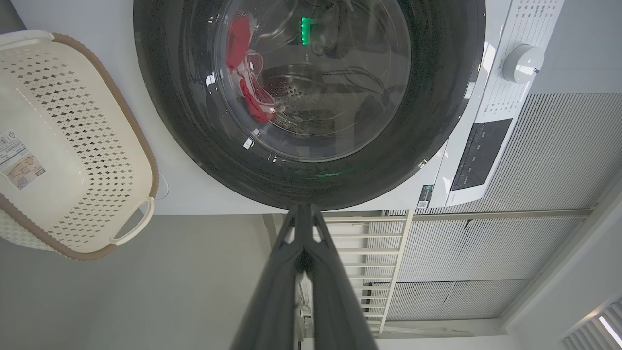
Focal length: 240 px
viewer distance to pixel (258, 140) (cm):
45.3
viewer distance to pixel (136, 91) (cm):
40.1
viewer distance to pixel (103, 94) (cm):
38.6
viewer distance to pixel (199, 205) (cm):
55.9
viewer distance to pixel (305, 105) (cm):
48.2
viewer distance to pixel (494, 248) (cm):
203.9
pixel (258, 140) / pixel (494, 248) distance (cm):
241.4
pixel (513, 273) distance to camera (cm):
225.2
